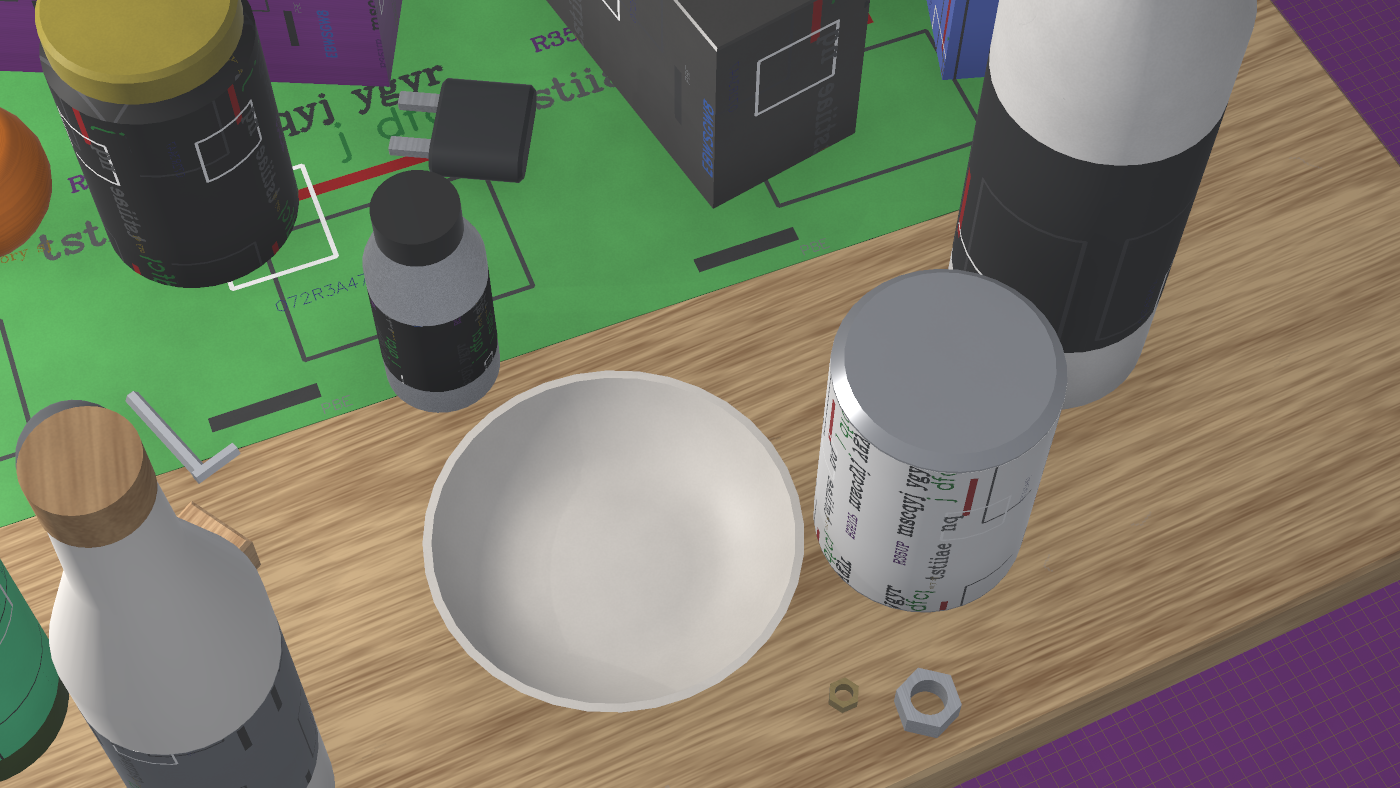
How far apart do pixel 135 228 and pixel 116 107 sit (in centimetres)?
6.9

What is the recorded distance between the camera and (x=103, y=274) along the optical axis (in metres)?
0.832

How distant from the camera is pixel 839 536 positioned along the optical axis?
745mm

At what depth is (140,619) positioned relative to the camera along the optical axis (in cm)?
57.0

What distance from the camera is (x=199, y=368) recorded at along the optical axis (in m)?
0.811

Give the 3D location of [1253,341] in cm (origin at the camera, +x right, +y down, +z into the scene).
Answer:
(20.6, -2.0, 82.1)

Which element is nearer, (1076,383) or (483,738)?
(483,738)

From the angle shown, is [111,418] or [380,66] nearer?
[111,418]

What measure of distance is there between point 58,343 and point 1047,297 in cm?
36.1

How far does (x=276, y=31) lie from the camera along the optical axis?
0.850 m

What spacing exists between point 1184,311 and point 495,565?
0.275m

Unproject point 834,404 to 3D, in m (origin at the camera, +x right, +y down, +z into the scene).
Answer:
(0.042, 0.003, 0.691)

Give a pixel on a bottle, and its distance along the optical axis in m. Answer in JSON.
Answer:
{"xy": [162, 623], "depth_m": 0.574}

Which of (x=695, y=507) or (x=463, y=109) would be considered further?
(x=463, y=109)

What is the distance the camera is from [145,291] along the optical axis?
828 mm

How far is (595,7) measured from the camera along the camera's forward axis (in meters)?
0.852

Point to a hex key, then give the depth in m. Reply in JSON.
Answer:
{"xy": [177, 443], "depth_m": 0.790}

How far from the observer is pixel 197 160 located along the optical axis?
2.491 ft

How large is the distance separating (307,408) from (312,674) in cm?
10.5
